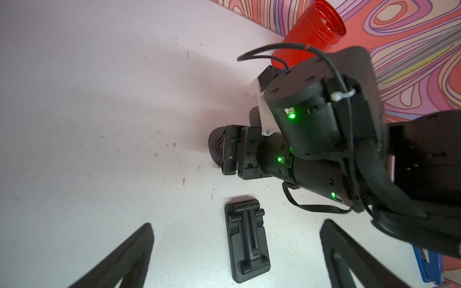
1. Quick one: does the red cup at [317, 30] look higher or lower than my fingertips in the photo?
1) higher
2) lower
1
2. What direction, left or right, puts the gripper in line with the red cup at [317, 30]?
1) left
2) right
2
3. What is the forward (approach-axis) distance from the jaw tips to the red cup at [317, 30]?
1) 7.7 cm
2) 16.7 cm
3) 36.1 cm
3
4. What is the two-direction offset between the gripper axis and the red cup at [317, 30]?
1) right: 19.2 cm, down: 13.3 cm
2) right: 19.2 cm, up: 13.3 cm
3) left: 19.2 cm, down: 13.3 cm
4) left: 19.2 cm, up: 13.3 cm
2
